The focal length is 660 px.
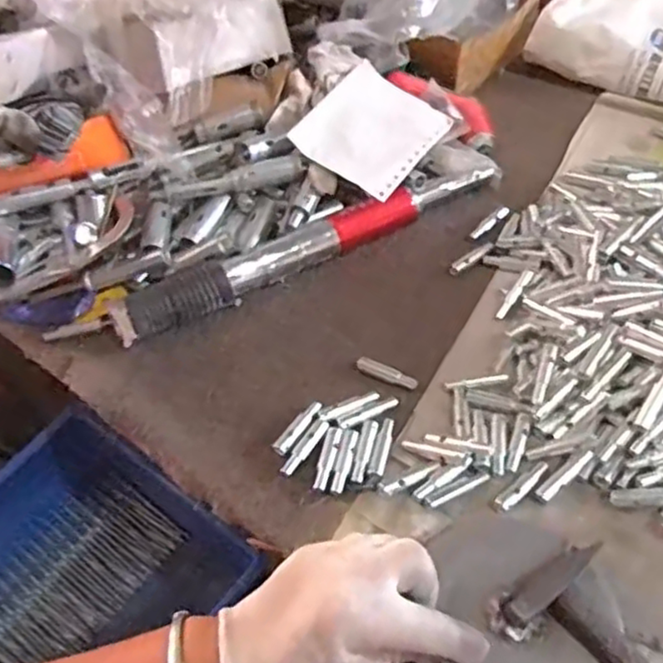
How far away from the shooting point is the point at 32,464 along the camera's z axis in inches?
28.04

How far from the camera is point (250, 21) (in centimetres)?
66.3

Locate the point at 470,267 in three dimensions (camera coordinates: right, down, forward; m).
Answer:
(0.130, -0.060, 0.617)

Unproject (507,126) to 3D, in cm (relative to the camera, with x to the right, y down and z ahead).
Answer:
(19.3, -22.5, 72.2)

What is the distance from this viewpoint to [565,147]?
28.40 inches

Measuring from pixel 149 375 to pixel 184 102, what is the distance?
0.885 ft

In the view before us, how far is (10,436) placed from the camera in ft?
3.231

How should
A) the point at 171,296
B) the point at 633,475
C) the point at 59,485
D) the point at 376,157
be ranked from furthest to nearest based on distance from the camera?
1. the point at 59,485
2. the point at 376,157
3. the point at 171,296
4. the point at 633,475

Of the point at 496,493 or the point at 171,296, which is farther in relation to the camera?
the point at 171,296

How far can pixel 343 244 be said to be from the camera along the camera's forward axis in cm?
62.7

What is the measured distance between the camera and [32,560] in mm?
736

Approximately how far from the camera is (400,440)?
19.81 inches

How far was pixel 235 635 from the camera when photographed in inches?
14.74

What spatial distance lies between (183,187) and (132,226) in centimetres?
6.3

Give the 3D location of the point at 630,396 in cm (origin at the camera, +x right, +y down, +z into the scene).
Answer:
(22.3, 4.9, 49.3)

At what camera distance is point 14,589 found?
72.9cm

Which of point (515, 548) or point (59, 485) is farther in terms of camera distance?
point (59, 485)

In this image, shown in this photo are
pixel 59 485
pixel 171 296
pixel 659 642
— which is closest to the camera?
pixel 659 642

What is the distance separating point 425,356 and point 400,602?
241 millimetres

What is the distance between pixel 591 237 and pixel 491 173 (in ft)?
0.512

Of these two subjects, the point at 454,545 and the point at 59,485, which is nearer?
the point at 454,545

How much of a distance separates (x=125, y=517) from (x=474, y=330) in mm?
476

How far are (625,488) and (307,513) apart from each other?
0.224m
